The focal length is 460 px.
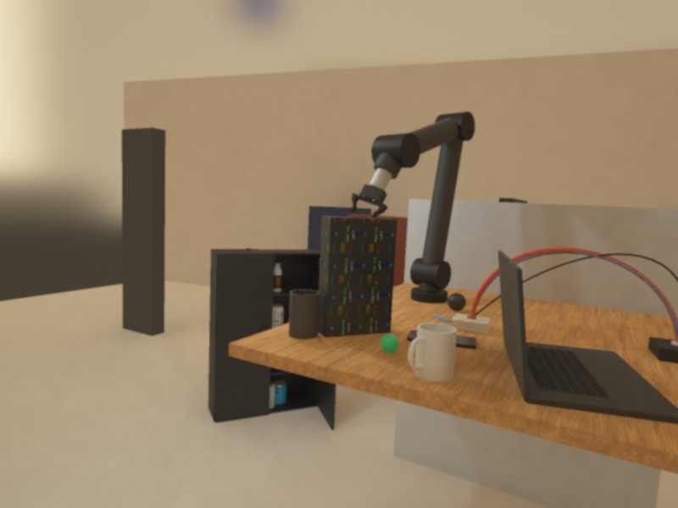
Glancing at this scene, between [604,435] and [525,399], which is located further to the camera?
[525,399]

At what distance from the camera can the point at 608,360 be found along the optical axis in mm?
979

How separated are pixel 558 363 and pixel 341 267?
0.50 m

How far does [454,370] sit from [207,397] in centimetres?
195.7

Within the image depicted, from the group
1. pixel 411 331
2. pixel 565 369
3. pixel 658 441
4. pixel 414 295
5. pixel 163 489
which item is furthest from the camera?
pixel 163 489

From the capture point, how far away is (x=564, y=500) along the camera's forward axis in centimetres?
169.5

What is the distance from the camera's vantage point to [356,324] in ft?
3.66

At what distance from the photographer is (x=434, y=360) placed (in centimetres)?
84.3

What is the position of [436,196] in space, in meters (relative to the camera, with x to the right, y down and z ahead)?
(0.327, -0.196, 1.565)

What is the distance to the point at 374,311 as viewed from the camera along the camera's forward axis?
3.713 ft

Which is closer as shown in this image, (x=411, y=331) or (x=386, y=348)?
(x=386, y=348)

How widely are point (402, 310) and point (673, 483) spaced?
4.932 ft

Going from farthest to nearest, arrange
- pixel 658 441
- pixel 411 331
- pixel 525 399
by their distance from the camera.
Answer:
pixel 411 331, pixel 525 399, pixel 658 441

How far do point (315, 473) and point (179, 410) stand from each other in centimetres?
88.1

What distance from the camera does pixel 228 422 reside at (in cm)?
225.5

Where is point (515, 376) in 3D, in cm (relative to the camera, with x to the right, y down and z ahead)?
(33.5, 23.2, 88.0)

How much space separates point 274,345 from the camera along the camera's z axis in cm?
101.0

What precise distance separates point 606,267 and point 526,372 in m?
1.02

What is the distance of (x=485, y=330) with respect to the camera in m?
1.18

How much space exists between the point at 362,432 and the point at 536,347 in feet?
4.54

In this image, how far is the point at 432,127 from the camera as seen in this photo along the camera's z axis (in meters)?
1.44

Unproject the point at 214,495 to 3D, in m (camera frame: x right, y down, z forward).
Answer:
(-0.454, 0.885, 1.698)

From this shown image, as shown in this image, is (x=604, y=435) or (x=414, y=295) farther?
(x=414, y=295)
